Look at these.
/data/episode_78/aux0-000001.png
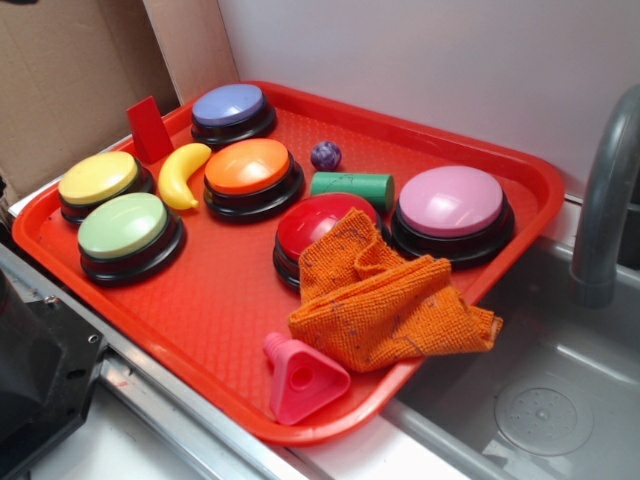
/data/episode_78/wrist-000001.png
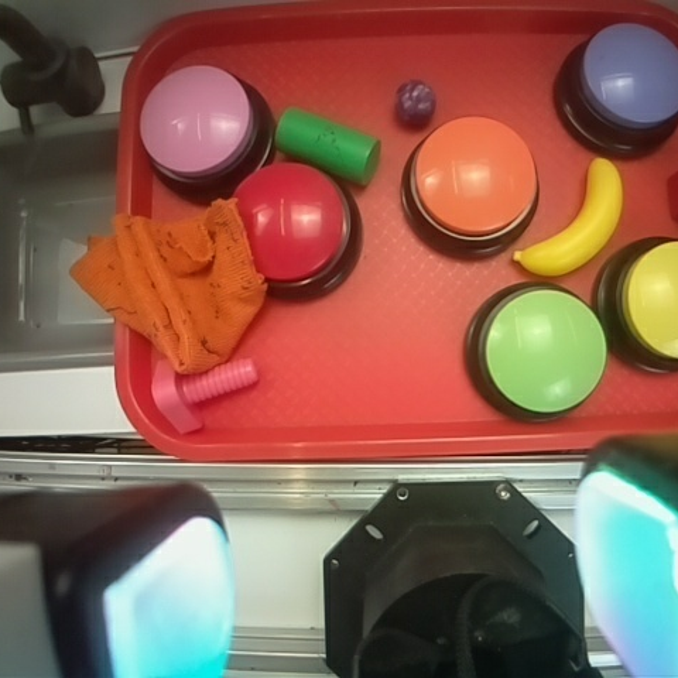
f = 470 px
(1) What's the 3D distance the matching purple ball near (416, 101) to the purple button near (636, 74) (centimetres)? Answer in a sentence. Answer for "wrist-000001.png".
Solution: My estimate is 14.0 cm.
